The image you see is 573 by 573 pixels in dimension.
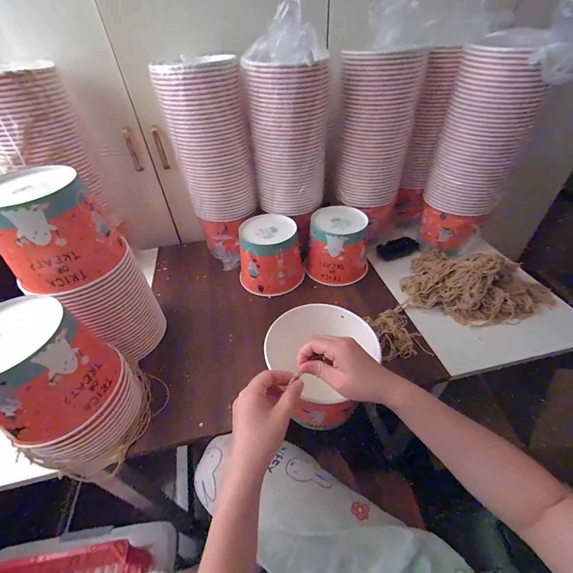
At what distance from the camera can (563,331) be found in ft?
2.15

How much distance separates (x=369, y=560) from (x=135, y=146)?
3.084ft

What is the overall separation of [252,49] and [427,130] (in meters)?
0.44

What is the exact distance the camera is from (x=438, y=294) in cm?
64.7

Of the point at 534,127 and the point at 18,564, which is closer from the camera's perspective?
the point at 534,127

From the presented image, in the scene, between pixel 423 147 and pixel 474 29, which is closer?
pixel 474 29

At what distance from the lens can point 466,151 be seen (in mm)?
677

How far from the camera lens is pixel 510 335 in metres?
0.64

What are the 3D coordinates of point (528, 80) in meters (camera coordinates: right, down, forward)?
(0.413, -0.351, 0.499)

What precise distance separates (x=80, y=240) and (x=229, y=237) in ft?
1.20

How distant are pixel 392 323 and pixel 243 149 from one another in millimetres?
480

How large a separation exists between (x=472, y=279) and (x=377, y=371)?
42.3 cm

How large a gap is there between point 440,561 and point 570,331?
0.56 m

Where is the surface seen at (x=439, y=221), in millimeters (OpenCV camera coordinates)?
(402, -172, 771)

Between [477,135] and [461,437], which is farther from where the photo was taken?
[477,135]

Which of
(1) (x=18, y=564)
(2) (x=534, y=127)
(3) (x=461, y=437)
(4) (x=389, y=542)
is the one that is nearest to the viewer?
(3) (x=461, y=437)

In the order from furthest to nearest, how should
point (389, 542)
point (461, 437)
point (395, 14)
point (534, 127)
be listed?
point (534, 127), point (395, 14), point (389, 542), point (461, 437)

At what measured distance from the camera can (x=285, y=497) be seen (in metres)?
0.41

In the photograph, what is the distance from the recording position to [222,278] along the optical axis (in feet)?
2.56

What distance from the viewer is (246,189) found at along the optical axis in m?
0.68

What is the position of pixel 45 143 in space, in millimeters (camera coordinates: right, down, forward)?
(-461, -274, 560)

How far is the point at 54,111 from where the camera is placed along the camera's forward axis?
1.807 ft

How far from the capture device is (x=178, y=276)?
795 millimetres
